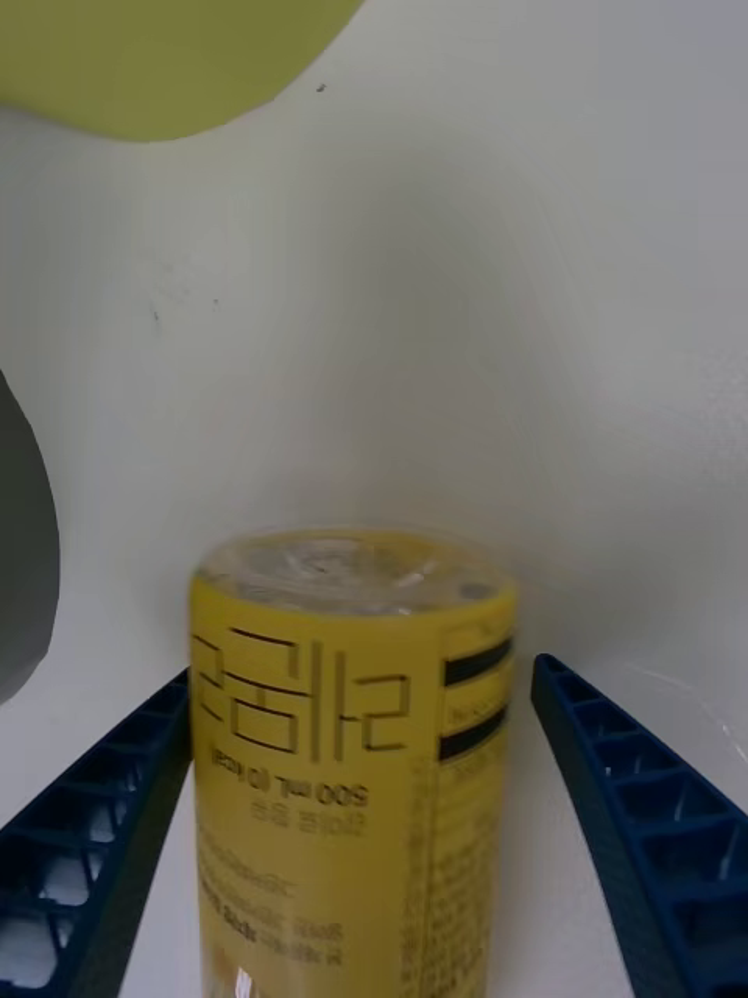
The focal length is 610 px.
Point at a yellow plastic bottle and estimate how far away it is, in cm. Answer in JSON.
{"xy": [351, 750], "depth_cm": 9.4}
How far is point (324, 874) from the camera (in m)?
0.098
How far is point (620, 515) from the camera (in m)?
0.132
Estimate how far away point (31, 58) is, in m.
0.119
